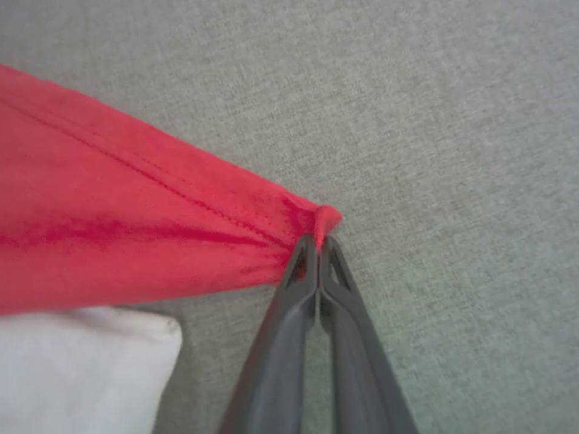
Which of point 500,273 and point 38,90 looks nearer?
point 500,273

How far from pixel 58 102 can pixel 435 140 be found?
0.569 feet

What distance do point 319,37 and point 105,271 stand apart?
14.5cm

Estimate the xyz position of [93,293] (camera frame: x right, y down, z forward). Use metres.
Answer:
(-0.082, 0.032, 0.128)

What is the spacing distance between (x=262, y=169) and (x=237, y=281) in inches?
1.98

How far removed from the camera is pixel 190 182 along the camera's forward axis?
0.133m

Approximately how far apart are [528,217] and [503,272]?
0.082 feet

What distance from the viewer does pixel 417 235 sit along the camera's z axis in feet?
0.402

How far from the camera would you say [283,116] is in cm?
13.8

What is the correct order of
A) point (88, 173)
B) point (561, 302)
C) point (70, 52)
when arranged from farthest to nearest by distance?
point (70, 52) > point (88, 173) > point (561, 302)

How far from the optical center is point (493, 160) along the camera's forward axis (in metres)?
0.122

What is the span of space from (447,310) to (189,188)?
119 millimetres

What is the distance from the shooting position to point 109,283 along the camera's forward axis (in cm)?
12.8

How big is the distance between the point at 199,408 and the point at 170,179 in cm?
9.6

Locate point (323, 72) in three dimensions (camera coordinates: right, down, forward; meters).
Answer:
(0.016, -0.069, 0.139)

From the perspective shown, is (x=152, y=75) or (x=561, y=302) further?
(x=152, y=75)

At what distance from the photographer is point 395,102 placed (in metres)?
0.132

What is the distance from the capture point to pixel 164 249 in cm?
13.0

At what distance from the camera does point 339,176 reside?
5.13 inches

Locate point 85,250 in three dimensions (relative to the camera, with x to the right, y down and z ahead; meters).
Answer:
(-0.088, 0.014, 0.131)

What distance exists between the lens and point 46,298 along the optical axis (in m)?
0.128

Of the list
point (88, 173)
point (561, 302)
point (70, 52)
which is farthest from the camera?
point (70, 52)

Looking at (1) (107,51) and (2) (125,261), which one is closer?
(2) (125,261)
